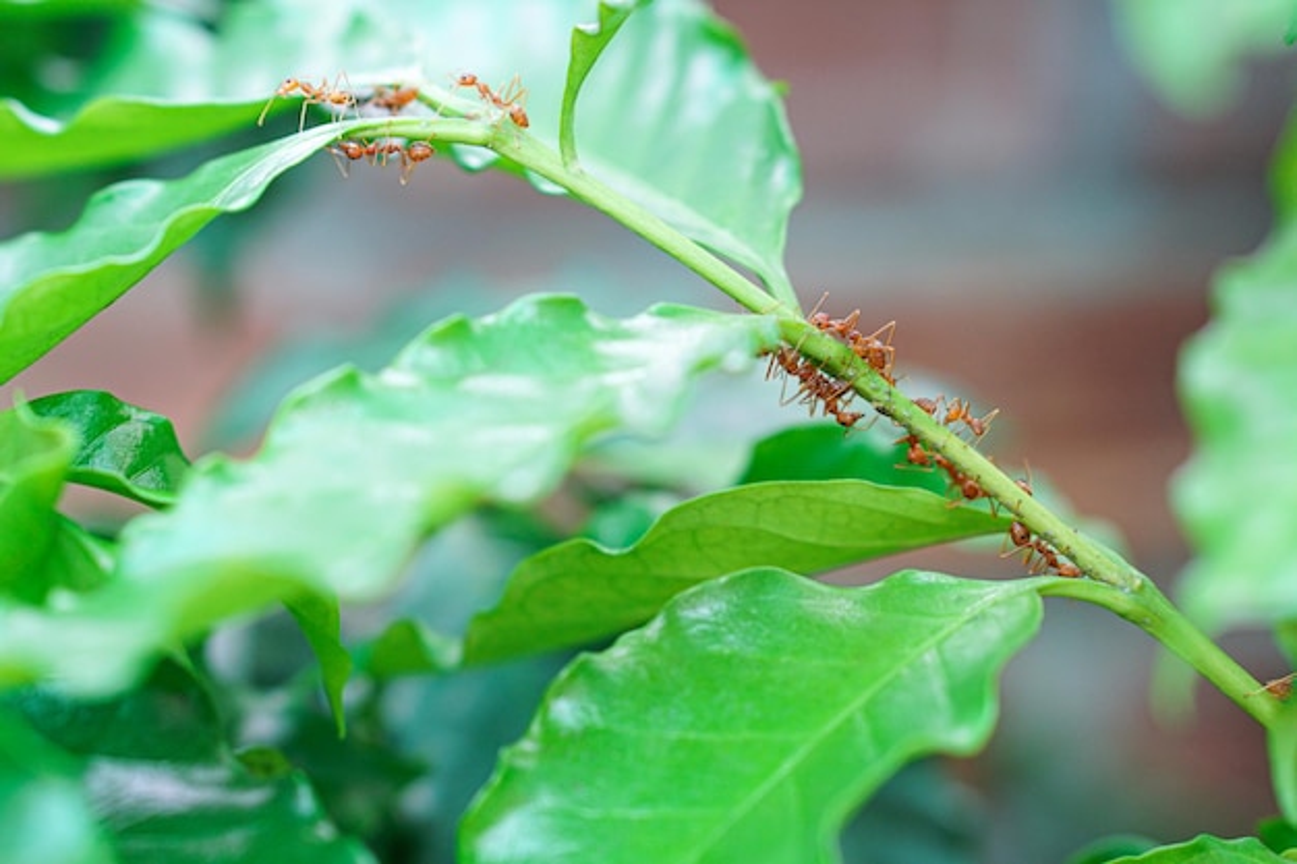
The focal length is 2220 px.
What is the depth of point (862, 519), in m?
0.184
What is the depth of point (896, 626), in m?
0.170
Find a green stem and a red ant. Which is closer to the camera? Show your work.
Green stem: at (887, 400), depth ≈ 17.9 cm
Red ant: at (382, 154), depth ≈ 23.0 cm
Compare the depths: 17.9 < 23.0
Answer: green stem
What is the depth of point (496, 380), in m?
0.161
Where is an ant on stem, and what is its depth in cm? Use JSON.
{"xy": [313, 96], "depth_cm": 20.3}
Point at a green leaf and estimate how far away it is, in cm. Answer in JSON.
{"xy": [709, 552], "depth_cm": 18.5}
